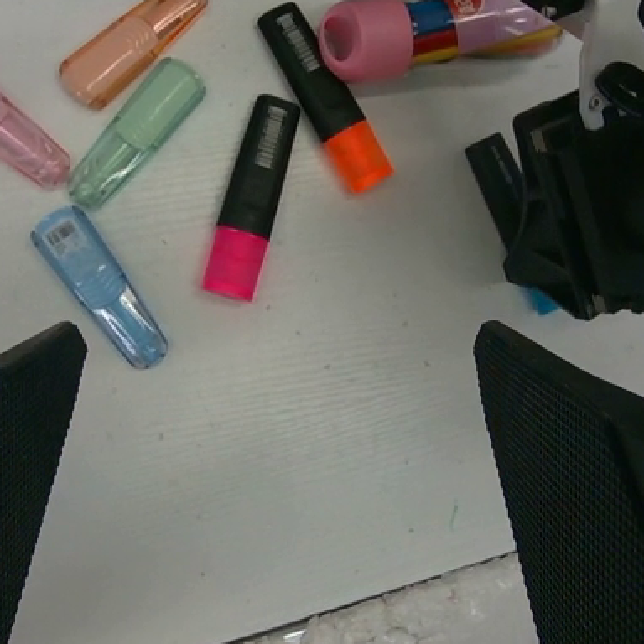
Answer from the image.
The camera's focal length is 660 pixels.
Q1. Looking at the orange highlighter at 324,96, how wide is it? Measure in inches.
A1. About 1.0in.

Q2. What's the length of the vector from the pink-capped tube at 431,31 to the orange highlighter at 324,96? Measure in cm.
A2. About 6.3cm.

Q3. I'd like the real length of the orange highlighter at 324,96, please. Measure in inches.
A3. About 4.2in.

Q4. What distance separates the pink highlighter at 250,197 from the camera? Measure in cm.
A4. About 32.2cm.

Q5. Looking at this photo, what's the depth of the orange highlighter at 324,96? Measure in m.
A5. About 0.337m.

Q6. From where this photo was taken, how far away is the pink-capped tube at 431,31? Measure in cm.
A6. About 32.9cm.

